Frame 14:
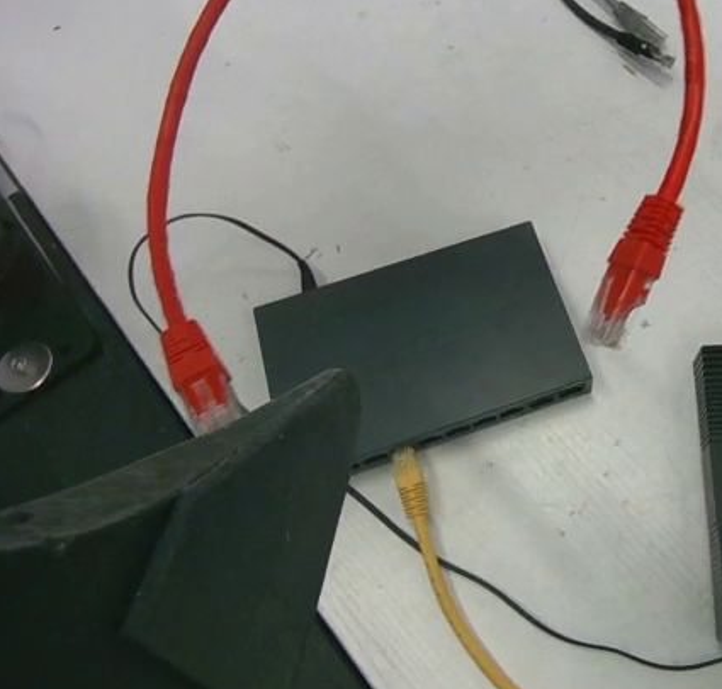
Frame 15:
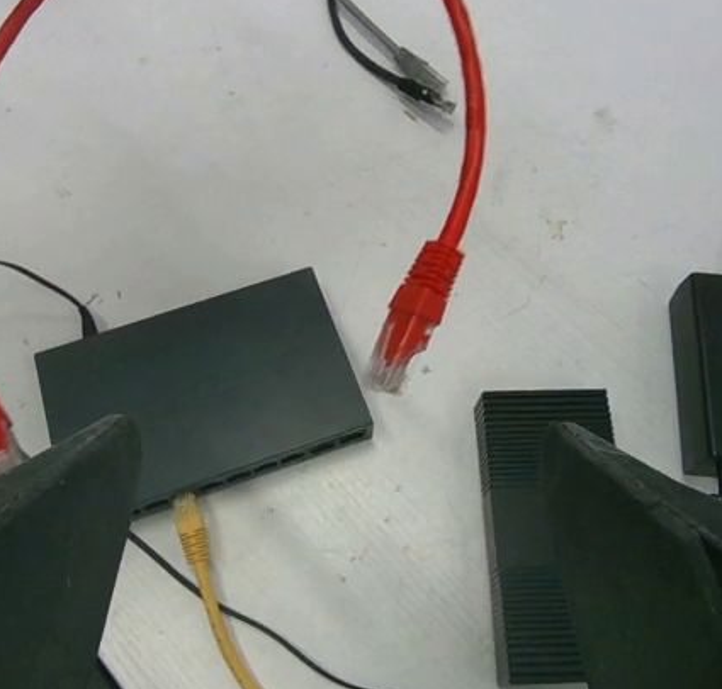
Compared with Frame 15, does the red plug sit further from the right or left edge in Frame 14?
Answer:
left
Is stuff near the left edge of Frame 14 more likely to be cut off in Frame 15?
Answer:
yes
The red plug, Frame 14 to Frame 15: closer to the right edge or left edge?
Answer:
left edge
